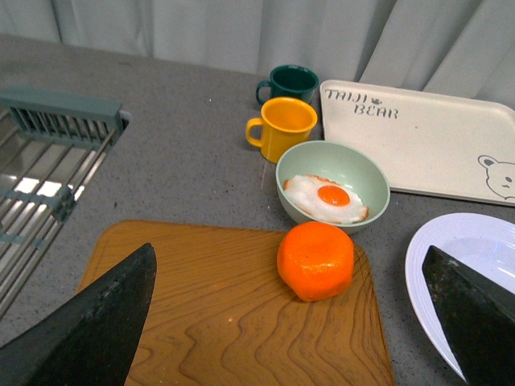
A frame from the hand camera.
> Report fingertip-to-orange near x=315, y=253 range. (in cm) Round it.
19 cm in a straight line.
> Distance from the jaw tips to the plate near x=479, y=240 along the approach axis, in cm? Round it.
I'd say 22 cm.
